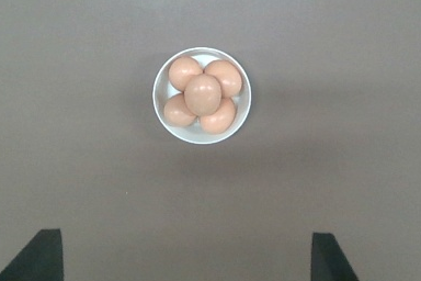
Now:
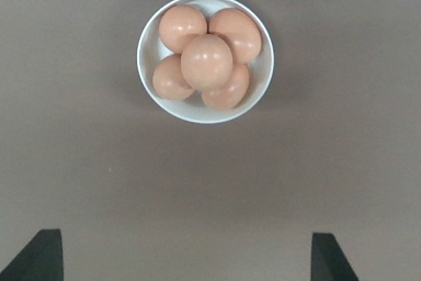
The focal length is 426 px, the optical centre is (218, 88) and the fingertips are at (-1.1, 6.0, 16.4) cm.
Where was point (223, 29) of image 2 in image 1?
[214, 72]
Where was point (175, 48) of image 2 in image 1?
[180, 86]
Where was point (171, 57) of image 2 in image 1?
[177, 95]
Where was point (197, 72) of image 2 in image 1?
[196, 100]
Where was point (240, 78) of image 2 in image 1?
[227, 109]
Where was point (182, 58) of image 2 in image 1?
[185, 92]
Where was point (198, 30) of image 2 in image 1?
[197, 72]
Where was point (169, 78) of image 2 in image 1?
[176, 108]
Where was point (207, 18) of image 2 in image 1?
[203, 66]
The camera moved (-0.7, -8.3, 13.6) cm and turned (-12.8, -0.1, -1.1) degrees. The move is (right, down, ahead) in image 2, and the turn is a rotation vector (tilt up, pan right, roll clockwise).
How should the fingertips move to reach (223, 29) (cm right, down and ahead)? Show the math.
Same point in image 1: (214, 72)
Lens distortion: small
With the camera's turn undone = (214, 72) rotated by (12.8, 0.1, 1.1) degrees = (216, -26)
Shift in y = -26 − 29 = -55 px
Pixels from centre = -26 − 88 = -114 px
Depth = (focal length × move down − pixels from centre × move ahead) ÷ shift = (426 × (-8.3) − (-114) × 13.6) ÷ (-55) = (-3535.8 − (-1550.4)) ÷ (-55) = -1985.4 ÷ (-55) = 36.1 cm
Right of the camera = (x − centre x) × depth ÷ focal length = (223 − 218) × 36.1 ÷ 426 = 0.4 cm
Down from the camera = (y − centre y) × depth ÷ focal length = (29 − 88) × 36.1 ÷ 426 = -5.0 cm
From the fingertips = (right, down, depth) − fingertips = (0.4, -5.0, 36.1) − (-1.1, 6.0, 16.4) = (1.5, -11.0, 19.7) cm
Between the fingers? no
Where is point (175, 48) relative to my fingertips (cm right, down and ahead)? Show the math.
Same point in image 1: (180, 86)
Lens distortion: small
With the camera's turn undone = (180, 86) rotated by (12.8, 0.1, 1.1) degrees = (181, -12)
Shift in y = -12 − 48 = -60 px
Pixels from centre = -12 − 88 = -100 px
Depth = (focal length × move down − pixels from centre × move ahead) ÷ shift = (426 × (-8.3) − (-100) × 13.6) ÷ (-60) = (-3535.8 − (-1360)) ÷ (-60) = -2175.8 ÷ (-60) = 36.3 cm
Right of the camera = (x − centre x) × depth ÷ focal length = (175 − 218) × 36.3 ÷ 426 = -3.7 cm
Down from the camera = (y − centre y) × depth ÷ focal length = (48 − 88) × 36.3 ÷ 426 = -3.4 cm
From the fingertips = (right, down, depth) − fingertips = (-3.7, -3.4, 36.3) − (-1.1, 6.0, 16.4) = (-2.6, -9.4, 19.9) cm
Between the fingers? no
